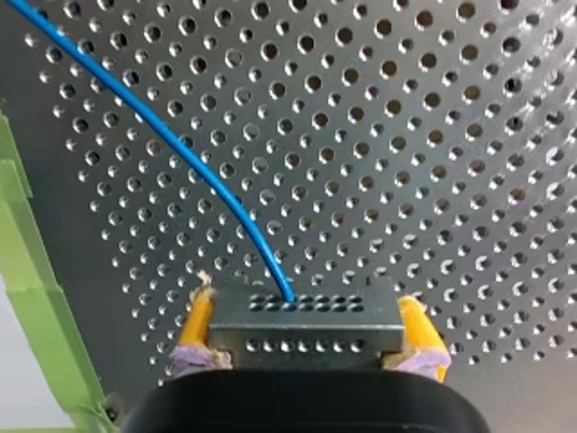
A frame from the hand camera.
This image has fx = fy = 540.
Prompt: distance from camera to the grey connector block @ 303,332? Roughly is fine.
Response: 11 cm

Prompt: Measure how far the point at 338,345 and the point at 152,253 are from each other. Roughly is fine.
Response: 26 cm

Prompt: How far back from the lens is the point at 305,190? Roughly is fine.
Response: 32 cm

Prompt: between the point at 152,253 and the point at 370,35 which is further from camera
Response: the point at 152,253

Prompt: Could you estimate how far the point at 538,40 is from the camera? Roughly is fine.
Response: 27 cm

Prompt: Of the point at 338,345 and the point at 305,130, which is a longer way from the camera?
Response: the point at 305,130

